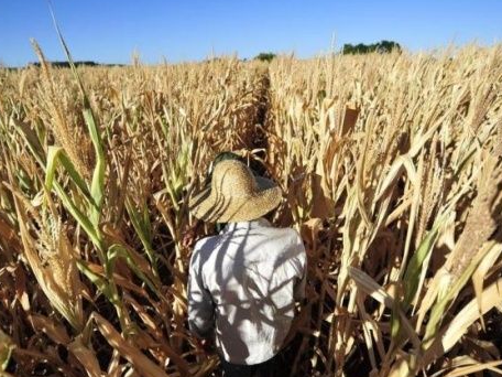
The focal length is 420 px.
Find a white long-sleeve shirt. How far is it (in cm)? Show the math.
Location: (247, 288)
Edges: (230, 362), (261, 218)
Span in pixels = sqrt((261 - 230)^2 + (362 - 218)^2) = 147 px
Real span ≈ 63.2 cm
Depth = focal length * real span / span in pixels = 420 * 63.2 / 147 = 180.6 cm
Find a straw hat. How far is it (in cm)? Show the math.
Location: (235, 195)
Edges: (191, 202), (280, 189)
Span in pixels = sqrt((280 - 191)^2 + (202 - 189)^2) = 90 px
Real span ≈ 38.8 cm
Depth = focal length * real span / span in pixels = 420 * 38.8 / 90 = 181.1 cm
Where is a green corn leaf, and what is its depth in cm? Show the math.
Location: (98, 163)
Edges: (88, 108), (97, 222)
Span in pixels = sqrt((97 - 88)^2 + (222 - 108)^2) = 114 px
Real span ≈ 37.6 cm
Depth = focal length * real span / span in pixels = 420 * 37.6 / 114 = 138.5 cm
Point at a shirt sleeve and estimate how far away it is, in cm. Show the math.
Location: (198, 299)
Edges: (196, 245), (203, 336)
Span in pixels = sqrt((203 - 196)^2 + (336 - 245)^2) = 91 px
Real span ≈ 40.2 cm
Depth = focal length * real span / span in pixels = 420 * 40.2 / 91 = 185.5 cm
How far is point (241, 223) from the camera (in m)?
1.77
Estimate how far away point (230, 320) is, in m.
1.87
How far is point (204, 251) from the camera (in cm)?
177.0
